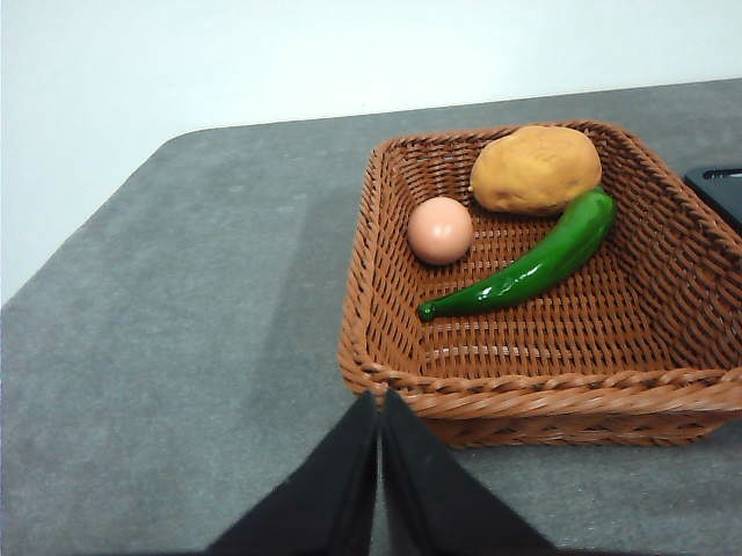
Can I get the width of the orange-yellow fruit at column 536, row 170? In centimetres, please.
about 9.0cm
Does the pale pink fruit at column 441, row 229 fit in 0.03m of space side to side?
no
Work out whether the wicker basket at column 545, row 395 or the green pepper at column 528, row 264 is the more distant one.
the green pepper
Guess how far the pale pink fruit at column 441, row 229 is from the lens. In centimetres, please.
about 33.7cm
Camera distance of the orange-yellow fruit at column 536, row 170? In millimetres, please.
about 362mm
